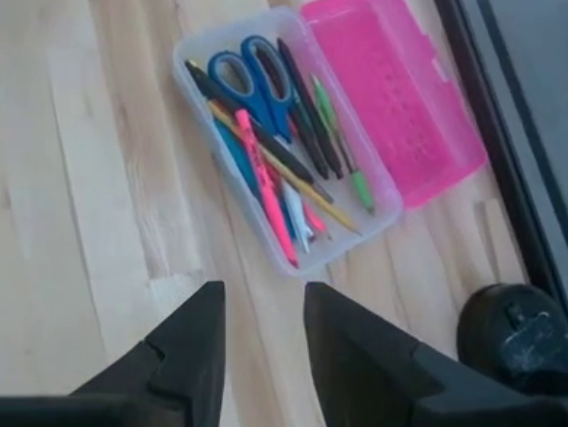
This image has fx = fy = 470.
<question>If you want to line up with the yellow pencil seen at (338,214), is it a left or a right move?
Options: left | right</question>
<answer>right</answer>
<question>Find the distance between the green pen seen at (360,185) and the camera.
Options: 0.435 metres | 0.719 metres | 1.187 metres</question>
<answer>0.435 metres</answer>
<question>Determine the axial distance between the fingertips and the pink marker seen at (267,187).
Options: 0.412 metres | 0.283 metres | 0.194 metres | 0.601 metres</question>
<answer>0.283 metres</answer>
<question>How far does the arm still need to advance before the fingertips are even with the yellow pencil seen at (338,214)?
Options: 0.489 metres | 0.827 metres | 0.290 metres | 1.396 metres</question>
<answer>0.290 metres</answer>
<question>can u tell if the green pen seen at (360,185) is left or right of gripper
Options: right | left</question>
<answer>right</answer>
<question>Quick one: lateral offset from the jaws to the pink marker seen at (267,187)?
Options: right: 0.027 metres | left: 0.027 metres</question>
<answer>right: 0.027 metres</answer>
